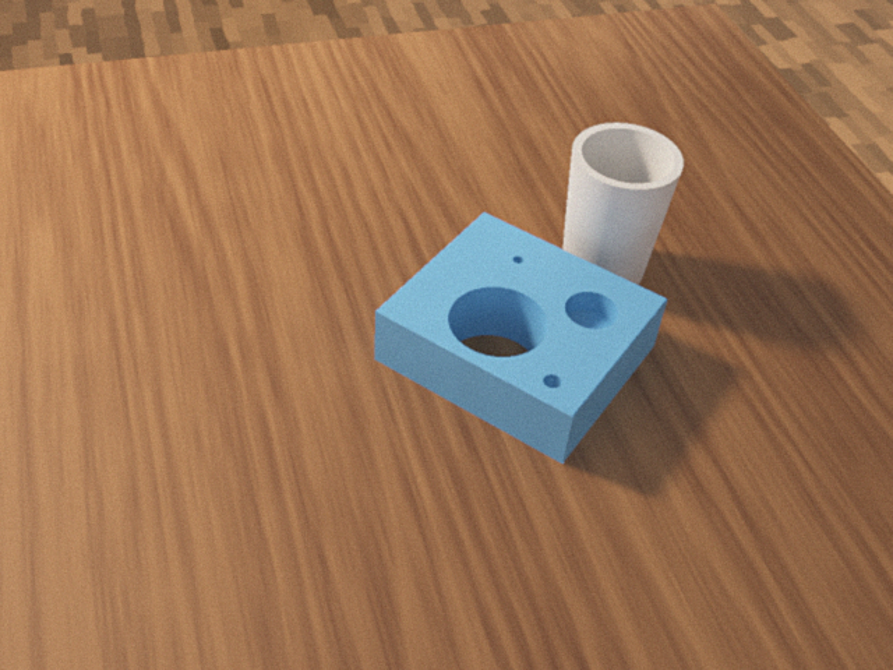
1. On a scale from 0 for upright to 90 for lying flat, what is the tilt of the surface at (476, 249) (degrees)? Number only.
90
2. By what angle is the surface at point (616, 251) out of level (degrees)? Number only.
86
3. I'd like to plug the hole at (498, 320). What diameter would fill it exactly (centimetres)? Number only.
4
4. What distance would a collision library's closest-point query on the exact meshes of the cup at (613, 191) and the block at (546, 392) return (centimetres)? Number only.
1
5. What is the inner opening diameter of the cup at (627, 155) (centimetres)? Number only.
4
